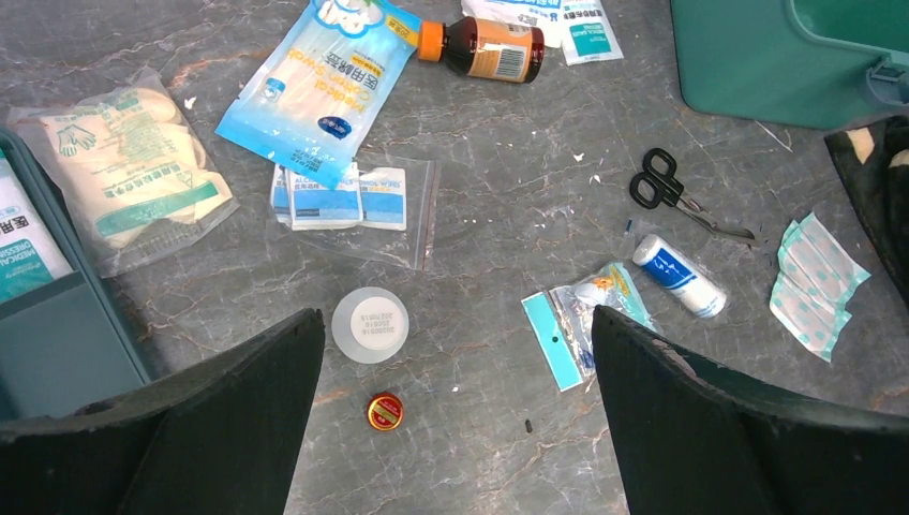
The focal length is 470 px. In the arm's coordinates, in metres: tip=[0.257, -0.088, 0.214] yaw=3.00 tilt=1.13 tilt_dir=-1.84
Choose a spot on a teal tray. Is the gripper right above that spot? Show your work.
Teal tray: at (71, 359)
Spot straight below the gripper: (401, 340)
Error right in the picture ≈ -0.200 m
Error up in the picture ≈ -0.009 m
Picture right, in the arm's axes = (cos(yaw), sin(yaw)) = (cos(3.00), sin(3.00)) = (-0.990, 0.141)
Picture up, in the arm's axes = (-sin(yaw), cos(yaw)) = (-0.141, -0.990)
Move = error right · picture right + error up · picture up = -0.200 · (-0.990, 0.141) + (-0.009) · (-0.141, -0.990) = (0.199, -0.019) m
New position = tip + move = (0.257, -0.088) + (0.199, -0.019) = (0.456, -0.107) m
Distance to move = √(0.199² + (-0.019)²) = 0.200 m
Lined up (within 0.02 m)? 0.200 ≥ 0.02, so no
